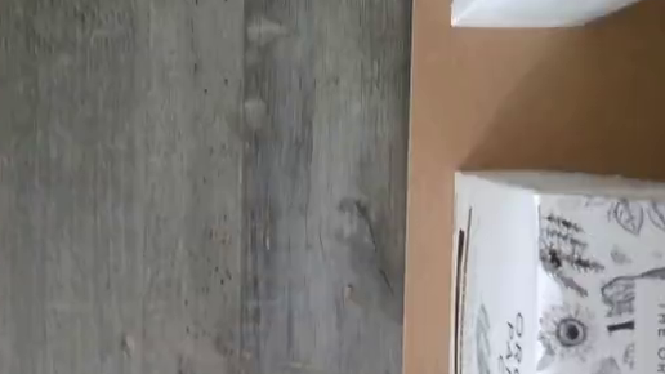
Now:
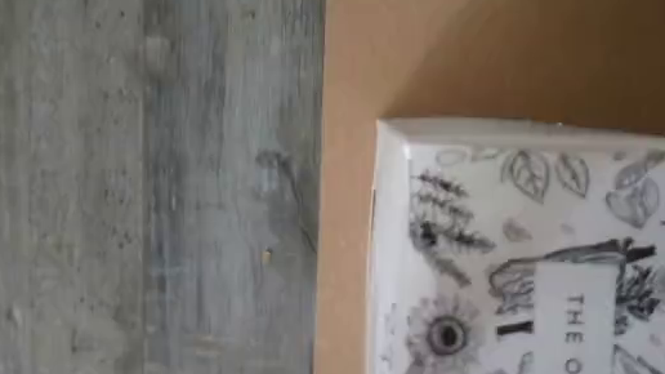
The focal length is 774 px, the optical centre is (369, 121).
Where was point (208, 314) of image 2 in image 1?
[296, 342]
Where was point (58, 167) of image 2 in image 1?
[169, 213]
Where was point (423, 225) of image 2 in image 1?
[551, 252]
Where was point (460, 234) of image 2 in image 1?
[579, 258]
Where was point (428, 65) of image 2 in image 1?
[497, 125]
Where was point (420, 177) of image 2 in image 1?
[547, 217]
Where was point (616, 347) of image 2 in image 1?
out of view
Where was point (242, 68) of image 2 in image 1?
[327, 127]
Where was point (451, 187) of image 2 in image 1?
[571, 225]
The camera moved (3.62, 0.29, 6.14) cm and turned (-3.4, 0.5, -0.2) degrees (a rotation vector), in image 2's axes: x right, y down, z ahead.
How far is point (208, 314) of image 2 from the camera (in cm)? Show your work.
Same point in image 1: (296, 342)
Lens distortion: small
Corrected for the turn = (296, 342) rotated by (3.4, -0.5, 0.2) degrees = (290, 293)
Disparity in x = 290 - 208 = 82 px
Pixels from centre = 290 - 369 = -79 px
Depth = (focal length * move right - pixels from centre * move ahead) / disparity = (774 * 3.62 - (-79) * 6.14) / 82 = (2801.88 - (-485.06)) / 82 = 3286.94 / 82 = 40.1 cm
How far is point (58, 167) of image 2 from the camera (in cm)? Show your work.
Same point in image 1: (169, 213)
Lens distortion: small
Corrected for the turn = (169, 213) rotated by (3.4, -0.5, 0.2) degrees = (163, 166)
Disparity in x = 163 - 58 = 105 px
Pixels from centre = 163 - 369 = -206 px
Depth = (focal length * move right - pixels from centre * move ahead) / disparity = (774 * 3.62 - (-206) * 6.14) / 105 = (2801.88 - (-1264.84)) / 105 = 4066.72 / 105 = 38.7 cm
